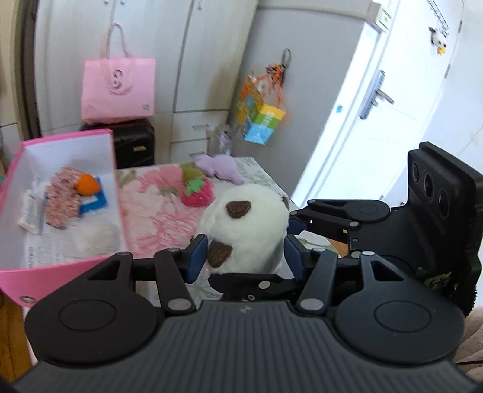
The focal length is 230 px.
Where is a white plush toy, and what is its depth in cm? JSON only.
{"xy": [244, 227], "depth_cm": 14.3}
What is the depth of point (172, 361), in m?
0.037
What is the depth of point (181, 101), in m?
1.076
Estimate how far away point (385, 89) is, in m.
0.730
